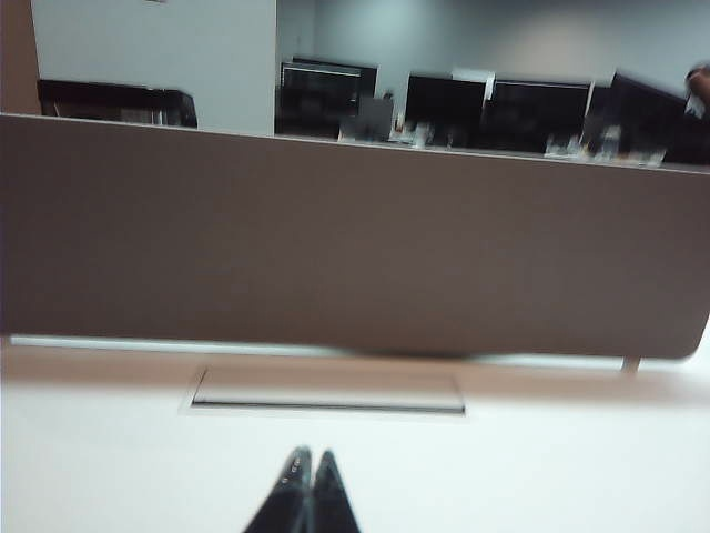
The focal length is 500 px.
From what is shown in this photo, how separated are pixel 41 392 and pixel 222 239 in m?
0.311

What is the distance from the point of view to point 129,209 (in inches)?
27.12

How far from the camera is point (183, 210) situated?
69.3 centimetres

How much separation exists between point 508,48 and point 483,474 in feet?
15.616

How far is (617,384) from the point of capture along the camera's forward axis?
80.7cm

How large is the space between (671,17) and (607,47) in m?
0.597

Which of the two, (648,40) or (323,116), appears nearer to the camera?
(323,116)

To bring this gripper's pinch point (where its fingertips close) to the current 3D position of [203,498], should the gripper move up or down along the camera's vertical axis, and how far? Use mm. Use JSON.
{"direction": "down", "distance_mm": 203}

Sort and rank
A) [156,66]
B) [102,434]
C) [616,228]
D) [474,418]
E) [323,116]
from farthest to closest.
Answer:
[323,116]
[156,66]
[616,228]
[474,418]
[102,434]

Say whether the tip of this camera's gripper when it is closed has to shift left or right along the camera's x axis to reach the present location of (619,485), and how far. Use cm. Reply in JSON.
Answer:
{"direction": "right", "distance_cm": 30.8}

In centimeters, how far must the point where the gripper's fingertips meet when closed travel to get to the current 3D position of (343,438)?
56.6

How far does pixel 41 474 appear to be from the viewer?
54.1 cm

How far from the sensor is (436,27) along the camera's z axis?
180.08 inches

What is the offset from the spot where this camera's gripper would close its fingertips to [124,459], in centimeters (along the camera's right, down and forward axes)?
(-26.2, 17.9, 47.8)

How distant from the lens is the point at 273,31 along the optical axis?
232.2cm

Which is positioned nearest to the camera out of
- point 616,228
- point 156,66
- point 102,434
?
point 102,434

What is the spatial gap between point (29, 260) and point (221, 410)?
1.140 feet

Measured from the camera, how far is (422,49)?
4.634 metres

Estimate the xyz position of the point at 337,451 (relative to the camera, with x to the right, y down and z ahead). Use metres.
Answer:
(-0.032, 0.222, 0.610)

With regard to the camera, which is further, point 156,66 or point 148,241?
point 156,66

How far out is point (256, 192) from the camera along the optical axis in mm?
688

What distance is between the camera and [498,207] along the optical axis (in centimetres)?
71.5

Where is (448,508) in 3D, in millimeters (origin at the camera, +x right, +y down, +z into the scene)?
(90, 257, 542)

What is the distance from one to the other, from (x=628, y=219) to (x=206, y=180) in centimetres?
59.9

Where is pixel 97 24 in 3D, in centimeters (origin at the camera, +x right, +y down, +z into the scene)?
(-121.3, -110.2, 229.2)

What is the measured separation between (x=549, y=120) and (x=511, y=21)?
207.1cm
